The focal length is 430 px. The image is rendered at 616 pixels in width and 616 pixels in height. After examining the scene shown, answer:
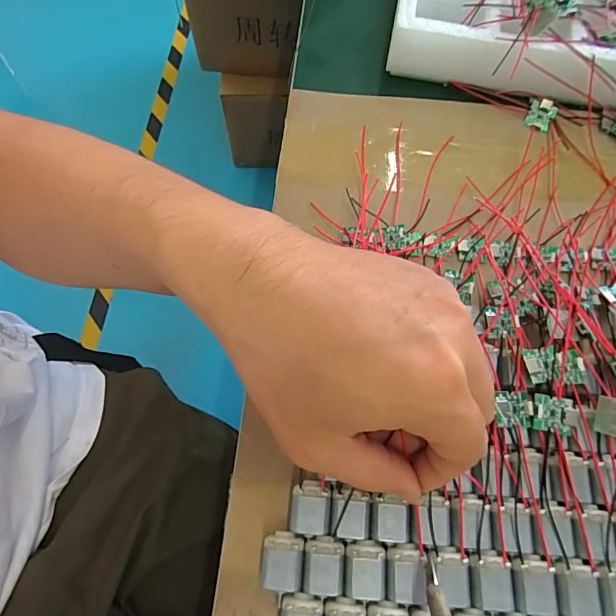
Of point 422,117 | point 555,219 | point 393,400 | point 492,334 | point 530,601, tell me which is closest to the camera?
point 393,400

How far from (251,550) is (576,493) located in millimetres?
163

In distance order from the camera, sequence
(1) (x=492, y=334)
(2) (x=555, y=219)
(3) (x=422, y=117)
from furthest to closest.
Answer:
(3) (x=422, y=117) → (2) (x=555, y=219) → (1) (x=492, y=334)

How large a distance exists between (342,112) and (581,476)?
27.5 cm

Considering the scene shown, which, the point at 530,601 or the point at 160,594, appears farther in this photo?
the point at 160,594

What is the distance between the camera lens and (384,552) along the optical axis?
0.204m

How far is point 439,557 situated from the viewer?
0.656 ft

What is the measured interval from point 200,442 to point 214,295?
9.02 inches

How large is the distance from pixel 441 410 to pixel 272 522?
5.07 inches

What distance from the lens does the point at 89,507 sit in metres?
0.308

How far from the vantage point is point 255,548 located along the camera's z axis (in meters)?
0.216

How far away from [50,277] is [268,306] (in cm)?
20.0

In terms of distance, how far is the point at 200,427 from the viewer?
1.199 ft

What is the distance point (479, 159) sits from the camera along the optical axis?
0.300 metres

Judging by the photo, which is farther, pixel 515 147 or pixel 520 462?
pixel 515 147

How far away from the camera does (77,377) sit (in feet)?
1.200

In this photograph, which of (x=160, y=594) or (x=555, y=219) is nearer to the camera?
(x=555, y=219)

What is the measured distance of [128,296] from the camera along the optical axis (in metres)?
1.087

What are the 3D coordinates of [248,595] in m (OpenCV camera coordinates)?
(-0.029, 0.139, 0.208)

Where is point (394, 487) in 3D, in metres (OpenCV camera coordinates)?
(0.037, 0.078, 0.186)

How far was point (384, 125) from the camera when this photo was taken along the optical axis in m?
0.310

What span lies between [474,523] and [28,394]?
0.305 meters

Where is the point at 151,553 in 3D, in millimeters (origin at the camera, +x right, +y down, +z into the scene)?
(-113, 176, 309)
